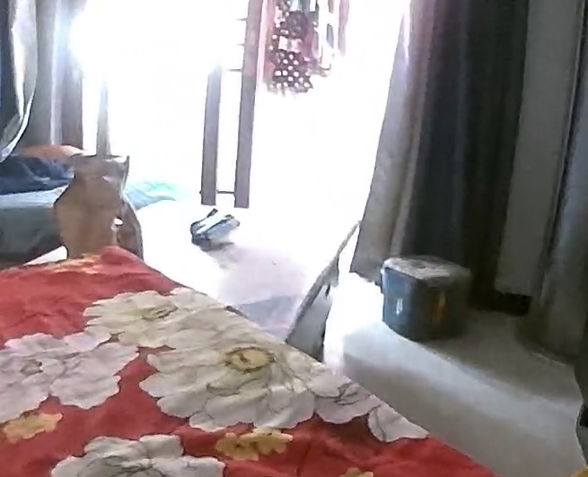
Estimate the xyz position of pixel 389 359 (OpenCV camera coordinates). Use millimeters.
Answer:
(309, 391, 1740)

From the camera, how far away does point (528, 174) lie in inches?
80.08

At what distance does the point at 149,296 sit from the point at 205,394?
0.230 meters

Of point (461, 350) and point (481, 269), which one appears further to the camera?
point (481, 269)

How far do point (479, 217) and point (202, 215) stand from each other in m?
1.073

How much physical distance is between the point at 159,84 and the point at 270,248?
5.371 feet

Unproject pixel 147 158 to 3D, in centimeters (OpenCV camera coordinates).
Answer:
(-74.6, -43.6, 276.8)

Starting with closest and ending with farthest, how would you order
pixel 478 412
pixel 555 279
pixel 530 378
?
pixel 478 412
pixel 530 378
pixel 555 279

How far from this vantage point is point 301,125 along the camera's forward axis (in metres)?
3.034

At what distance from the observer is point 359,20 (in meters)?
2.812

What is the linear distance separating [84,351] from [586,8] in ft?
6.375

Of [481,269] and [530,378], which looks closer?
[530,378]

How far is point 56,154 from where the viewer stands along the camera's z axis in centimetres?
249.0

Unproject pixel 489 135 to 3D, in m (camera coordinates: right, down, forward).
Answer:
(0.731, -0.422, 2.014)

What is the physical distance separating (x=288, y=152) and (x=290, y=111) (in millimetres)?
292

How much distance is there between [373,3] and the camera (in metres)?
2.738

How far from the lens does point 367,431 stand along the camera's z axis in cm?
35.6

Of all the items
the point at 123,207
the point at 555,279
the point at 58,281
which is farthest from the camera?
the point at 555,279

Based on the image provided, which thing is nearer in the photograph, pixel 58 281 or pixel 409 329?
pixel 58 281

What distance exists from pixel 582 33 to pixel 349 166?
142.7 cm

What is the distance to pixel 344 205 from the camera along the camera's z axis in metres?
2.632

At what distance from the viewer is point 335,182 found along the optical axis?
112.90 inches

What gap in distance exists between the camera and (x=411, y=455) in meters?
0.331
